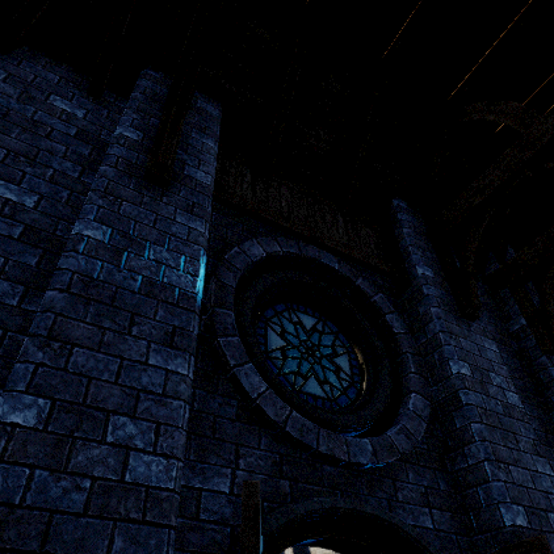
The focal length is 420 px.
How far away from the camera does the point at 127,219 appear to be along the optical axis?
11.0ft

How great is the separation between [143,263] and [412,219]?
453 centimetres

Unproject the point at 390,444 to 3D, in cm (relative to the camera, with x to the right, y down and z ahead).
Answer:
(99, 149, 361)

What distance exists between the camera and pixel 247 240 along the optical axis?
4699 mm

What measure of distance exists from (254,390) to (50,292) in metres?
1.63

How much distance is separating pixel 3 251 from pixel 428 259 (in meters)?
4.95

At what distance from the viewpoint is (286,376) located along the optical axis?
3.98m

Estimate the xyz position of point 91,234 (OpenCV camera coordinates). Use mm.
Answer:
(-1370, -296, 3058)

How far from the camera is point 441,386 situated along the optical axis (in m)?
4.51

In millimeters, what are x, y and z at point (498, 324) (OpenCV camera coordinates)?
(3233, 757, 6397)

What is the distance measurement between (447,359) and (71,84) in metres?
5.03

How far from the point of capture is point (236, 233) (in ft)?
15.4

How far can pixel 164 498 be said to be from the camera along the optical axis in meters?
2.08

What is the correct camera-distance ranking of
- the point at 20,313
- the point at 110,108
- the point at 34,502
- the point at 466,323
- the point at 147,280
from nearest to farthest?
the point at 34,502, the point at 20,313, the point at 147,280, the point at 110,108, the point at 466,323

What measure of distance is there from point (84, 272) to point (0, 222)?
0.87m

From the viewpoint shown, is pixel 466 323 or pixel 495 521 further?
pixel 466 323

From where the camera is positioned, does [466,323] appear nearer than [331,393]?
No

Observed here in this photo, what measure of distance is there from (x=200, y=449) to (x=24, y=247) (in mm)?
1963

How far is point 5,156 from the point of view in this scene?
352 cm

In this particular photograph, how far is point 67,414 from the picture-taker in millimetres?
2117

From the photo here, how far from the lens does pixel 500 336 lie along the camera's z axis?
20.3 feet

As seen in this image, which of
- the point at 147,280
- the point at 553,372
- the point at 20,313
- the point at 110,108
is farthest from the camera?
the point at 553,372

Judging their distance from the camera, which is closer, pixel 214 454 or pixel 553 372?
pixel 214 454
